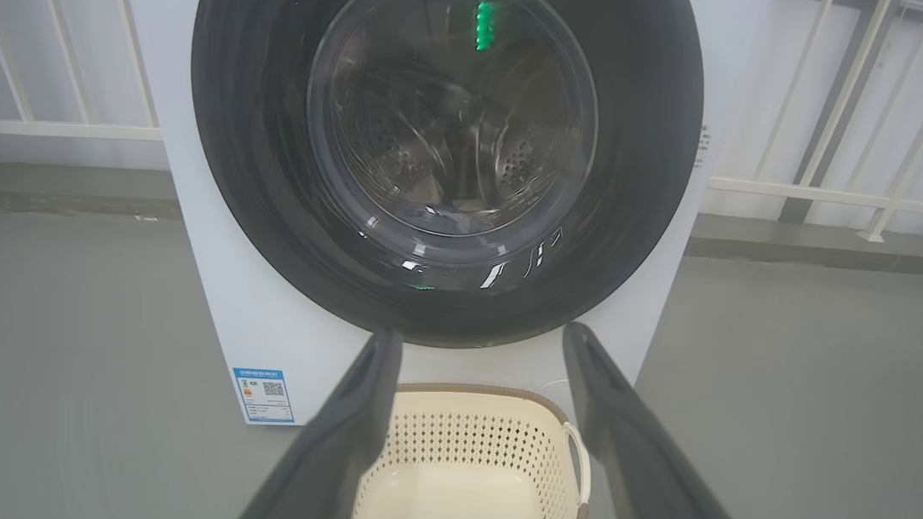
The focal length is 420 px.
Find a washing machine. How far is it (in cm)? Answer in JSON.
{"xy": [443, 123], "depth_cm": 45.6}
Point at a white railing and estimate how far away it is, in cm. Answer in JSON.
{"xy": [83, 129], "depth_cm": 116.0}
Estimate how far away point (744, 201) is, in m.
1.673
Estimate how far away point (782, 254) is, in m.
1.455
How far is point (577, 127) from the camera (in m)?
0.438
